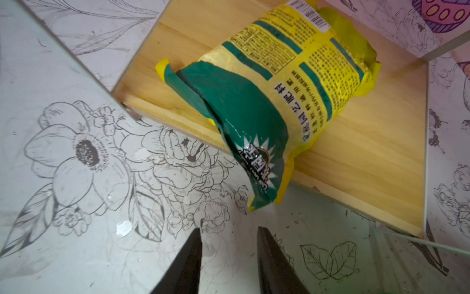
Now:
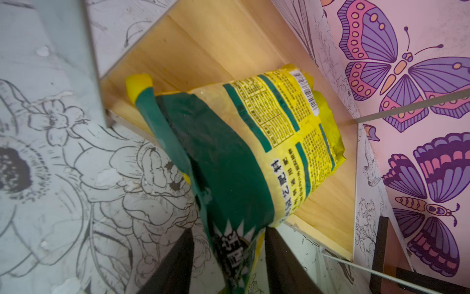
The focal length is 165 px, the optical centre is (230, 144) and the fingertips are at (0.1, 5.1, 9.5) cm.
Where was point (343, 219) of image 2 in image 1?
[399, 184]
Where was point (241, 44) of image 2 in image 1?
[230, 21]
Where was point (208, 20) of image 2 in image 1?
[195, 13]
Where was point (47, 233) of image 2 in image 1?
[110, 191]
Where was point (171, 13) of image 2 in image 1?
[161, 19]
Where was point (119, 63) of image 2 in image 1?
[128, 69]
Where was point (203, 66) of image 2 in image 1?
[193, 52]
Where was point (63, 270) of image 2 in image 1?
[121, 214]
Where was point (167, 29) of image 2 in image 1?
[160, 33]
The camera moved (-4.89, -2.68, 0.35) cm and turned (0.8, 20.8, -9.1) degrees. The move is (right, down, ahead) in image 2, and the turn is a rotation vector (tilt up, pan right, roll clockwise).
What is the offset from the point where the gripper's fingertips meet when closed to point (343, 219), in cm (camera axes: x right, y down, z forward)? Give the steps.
In image 1: (399, 184)
Lens distortion: small
Without the rotation = (399, 184) rotated by (-0.8, -20.8, 9.1) degrees = (301, 193)
Disparity in x = 301 - 343 = -42 px
Pixels from centre = 301 - 230 = 71 px
Depth = (focal length · move right - pixels from centre · move ahead) / disparity = (165 · (-4.89) - 71 · 0.35) / (-42) = (-806.85 - 24.85) / (-42) = -831.7 / (-42) = 19.8 cm
Right of the camera ≈ 13.5 cm
Down from the camera ≈ 8.4 cm
From the fingertips = (right, down, depth) - fingertips = (13.5, 8.4, 19.8) - (0.1, 5.1, 9.5) = (13.4, 3.3, 10.3) cm
If I closed now, would that point be between the fingertips? no
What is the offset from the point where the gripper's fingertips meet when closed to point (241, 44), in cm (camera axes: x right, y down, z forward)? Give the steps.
In image 1: (230, 21)
Lens distortion: small
Without the rotation = (230, 21) rotated by (-0.8, -20.8, 9.1) degrees = (189, 16)
Disparity in x = 189 - 241 = -52 px
Pixels from centre = 189 - 230 = -41 px
Depth = (focal length · move right - pixels from centre · move ahead) / disparity = (165 · (-4.89) - (-41) · 0.35) / (-52) = (-806.85 - (-14.35)) / (-52) = -792.5 / (-52) = 15.2 cm
Right of the camera ≈ 1.0 cm
Down from the camera ≈ -8.5 cm
From the fingertips = (right, down, depth) - fingertips = (1.0, -8.5, 15.2) - (0.1, 5.1, 9.5) = (0.9, -13.6, 5.7) cm
If I closed now, would that point be between the fingertips? no
